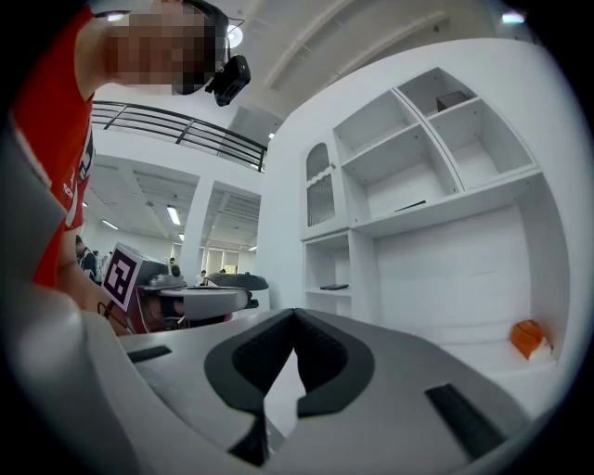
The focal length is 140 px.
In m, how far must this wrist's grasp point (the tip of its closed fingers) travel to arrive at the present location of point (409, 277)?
0.61

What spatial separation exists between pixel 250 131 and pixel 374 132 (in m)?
3.56

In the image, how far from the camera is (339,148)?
0.63m

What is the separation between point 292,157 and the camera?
150.2 cm

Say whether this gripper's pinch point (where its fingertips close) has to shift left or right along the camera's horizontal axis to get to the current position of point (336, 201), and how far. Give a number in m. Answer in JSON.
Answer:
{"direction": "right", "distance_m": 0.164}

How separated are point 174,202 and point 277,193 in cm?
255.5

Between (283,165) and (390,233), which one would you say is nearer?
(390,233)

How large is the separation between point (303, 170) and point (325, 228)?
447mm

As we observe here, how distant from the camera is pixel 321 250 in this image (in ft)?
2.46

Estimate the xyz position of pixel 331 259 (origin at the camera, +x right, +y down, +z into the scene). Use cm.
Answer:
(19.0, 13.7, 78.6)

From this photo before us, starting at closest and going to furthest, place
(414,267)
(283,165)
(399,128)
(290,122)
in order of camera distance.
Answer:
(414,267)
(399,128)
(283,165)
(290,122)

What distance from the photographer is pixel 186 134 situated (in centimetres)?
162.0

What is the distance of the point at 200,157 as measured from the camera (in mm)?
1568

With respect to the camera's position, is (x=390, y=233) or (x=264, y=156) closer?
(x=390, y=233)

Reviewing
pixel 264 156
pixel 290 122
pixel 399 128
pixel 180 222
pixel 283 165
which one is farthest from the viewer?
pixel 180 222

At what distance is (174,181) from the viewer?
1.82 metres

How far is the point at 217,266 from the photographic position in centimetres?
544.5

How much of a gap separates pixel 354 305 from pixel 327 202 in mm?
440

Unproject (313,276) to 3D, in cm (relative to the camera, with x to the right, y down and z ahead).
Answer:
(7.2, 20.1, 67.8)

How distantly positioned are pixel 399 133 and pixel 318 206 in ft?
1.51

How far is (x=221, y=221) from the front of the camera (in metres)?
3.14

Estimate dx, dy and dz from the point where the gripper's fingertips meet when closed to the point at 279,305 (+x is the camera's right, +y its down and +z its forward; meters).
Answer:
(-0.160, 0.570, 1.053)

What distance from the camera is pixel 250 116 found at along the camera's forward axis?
2695 mm

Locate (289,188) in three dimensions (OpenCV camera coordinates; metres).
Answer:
(-0.100, -0.487, 1.411)

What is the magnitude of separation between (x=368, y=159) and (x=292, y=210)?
2.732ft

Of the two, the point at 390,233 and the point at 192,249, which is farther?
the point at 192,249

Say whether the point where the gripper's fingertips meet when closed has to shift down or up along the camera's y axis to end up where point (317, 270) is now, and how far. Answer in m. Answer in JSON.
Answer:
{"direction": "down", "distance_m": 0.126}
